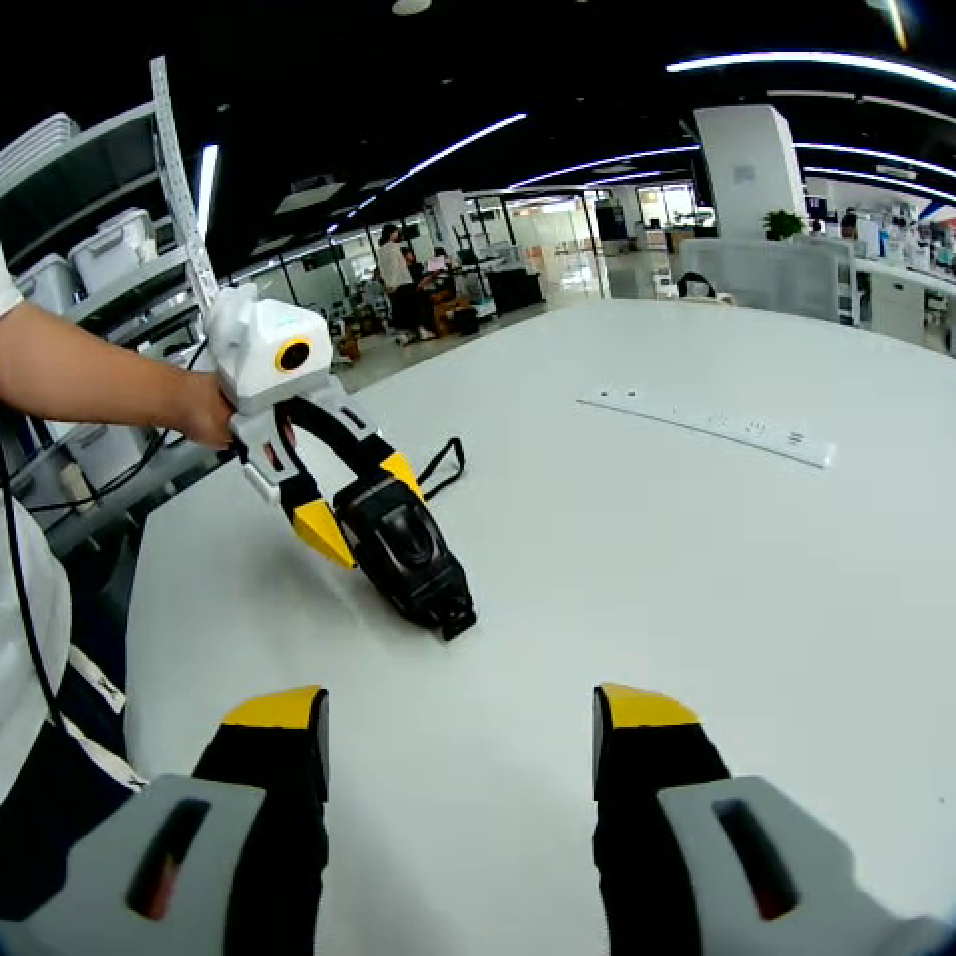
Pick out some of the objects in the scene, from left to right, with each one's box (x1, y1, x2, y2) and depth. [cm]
- metal shelf: [108, 295, 199, 347]; 161.5 cm
- white pillar: [424, 191, 466, 257]; 486.8 cm
- white power strip: [578, 388, 836, 468]; 29.4 cm
- white pillar: [611, 185, 641, 237]; 455.5 cm

